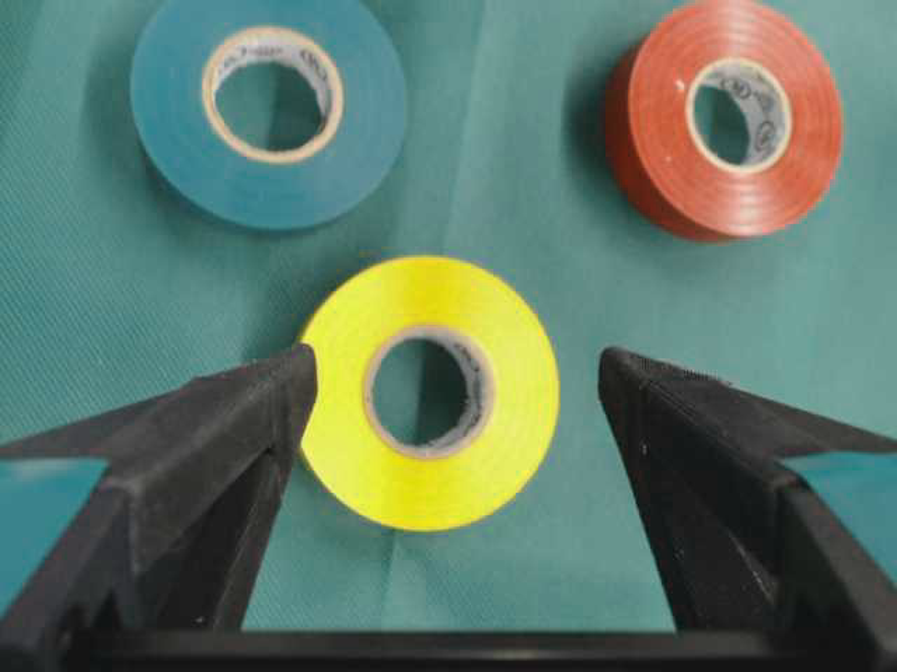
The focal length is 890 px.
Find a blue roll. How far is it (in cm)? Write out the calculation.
Location: (198, 42)
Edges: (135, 115), (405, 115)
Size in pixels = 405 - 135 = 270 px
Real size ≈ 7.1 cm
Depth = focal length × real size / size in pixels = 890 × 7.1 / 270 = 23.4 cm
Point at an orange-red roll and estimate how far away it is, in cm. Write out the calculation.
Location: (702, 199)
Edges: (606, 121), (841, 121)
Size in pixels = 841 - 606 = 235 px
Real size ≈ 7.6 cm
Depth = focal length × real size / size in pixels = 890 × 7.6 / 235 = 28.8 cm
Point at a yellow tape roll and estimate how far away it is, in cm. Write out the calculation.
Location: (446, 483)
Edges: (430, 258), (430, 529)
Size in pixels = 529 - 258 = 271 px
Real size ≈ 7.2 cm
Depth = focal length × real size / size in pixels = 890 × 7.2 / 271 = 23.6 cm
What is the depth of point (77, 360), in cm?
23.3
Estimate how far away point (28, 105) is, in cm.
23.4
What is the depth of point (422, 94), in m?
0.264
